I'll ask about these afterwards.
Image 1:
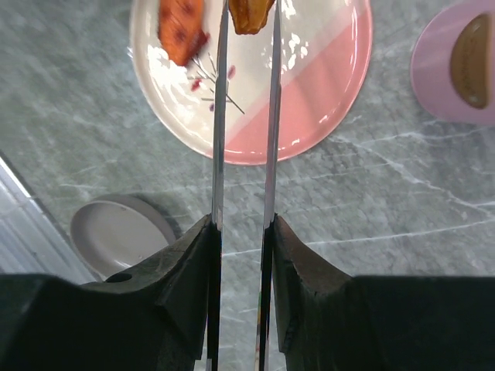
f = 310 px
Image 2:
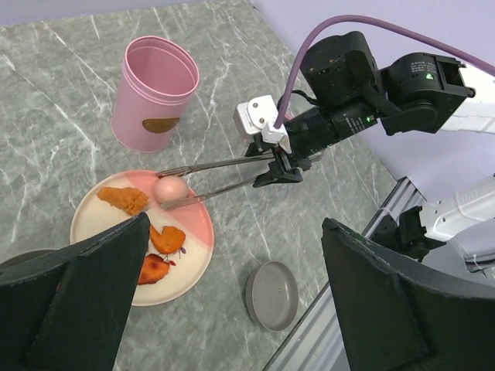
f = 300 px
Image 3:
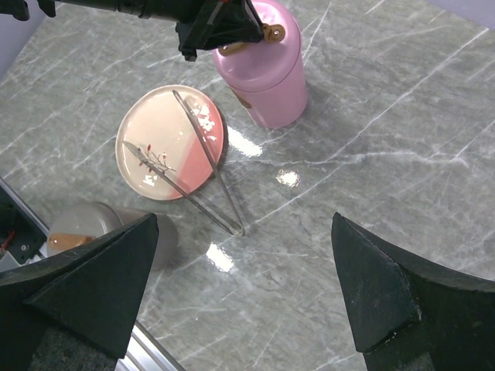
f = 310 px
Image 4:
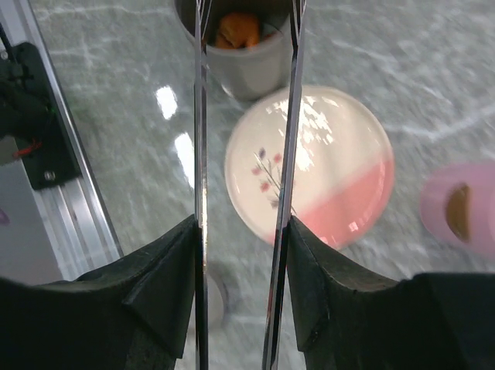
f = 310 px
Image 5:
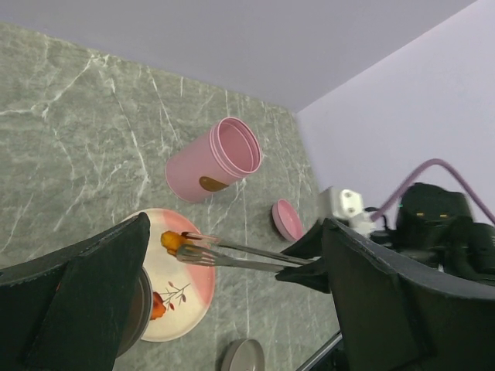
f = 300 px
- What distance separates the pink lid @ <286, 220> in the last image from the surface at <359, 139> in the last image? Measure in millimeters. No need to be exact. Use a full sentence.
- The real-world distance between the pink lid @ <286, 220> in the last image and the surface at <359, 139> in the last image is approximately 398 millimetres.
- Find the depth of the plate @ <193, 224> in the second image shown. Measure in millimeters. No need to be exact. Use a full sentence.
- The distance between the lens and the plate @ <193, 224> in the second image shown is 503 millimetres.
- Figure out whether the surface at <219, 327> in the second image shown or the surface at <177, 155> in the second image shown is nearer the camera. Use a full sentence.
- Of the surface at <177, 155> in the second image shown and the surface at <219, 327> in the second image shown, the shallower in depth is the surface at <219, 327> in the second image shown.
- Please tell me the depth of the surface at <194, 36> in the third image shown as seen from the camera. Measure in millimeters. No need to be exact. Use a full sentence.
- In camera coordinates, the surface at <194, 36> in the third image shown has a depth of 268 millimetres.
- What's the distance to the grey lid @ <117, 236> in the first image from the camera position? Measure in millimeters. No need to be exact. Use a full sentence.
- From the lens, the grey lid @ <117, 236> in the first image is about 332 millimetres away.
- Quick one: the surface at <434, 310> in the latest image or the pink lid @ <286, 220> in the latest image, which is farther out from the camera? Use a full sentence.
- Depth comparison of the pink lid @ <286, 220> in the latest image and the surface at <434, 310> in the latest image: the farther is the pink lid @ <286, 220> in the latest image.
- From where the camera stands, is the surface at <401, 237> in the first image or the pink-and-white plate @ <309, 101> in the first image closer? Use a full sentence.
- Of the surface at <401, 237> in the first image and the pink-and-white plate @ <309, 101> in the first image, the one in front from the camera's view is the pink-and-white plate @ <309, 101> in the first image.
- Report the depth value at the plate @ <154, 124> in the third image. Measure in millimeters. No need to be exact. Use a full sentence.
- The plate @ <154, 124> in the third image is at a depth of 554 millimetres.
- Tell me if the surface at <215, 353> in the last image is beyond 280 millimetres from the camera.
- Yes.
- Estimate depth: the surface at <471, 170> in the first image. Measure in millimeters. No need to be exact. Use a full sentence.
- By my estimate, the surface at <471, 170> in the first image is 299 millimetres from the camera.
